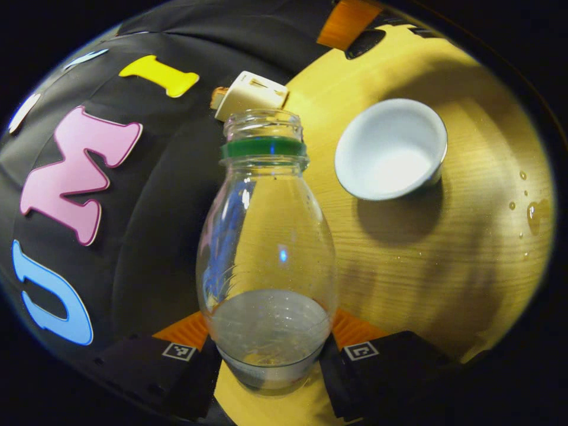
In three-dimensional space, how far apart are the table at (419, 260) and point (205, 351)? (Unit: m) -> approx. 0.141 m
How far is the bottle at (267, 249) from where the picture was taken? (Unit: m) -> approx. 0.072 m
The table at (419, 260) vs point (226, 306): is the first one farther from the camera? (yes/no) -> yes
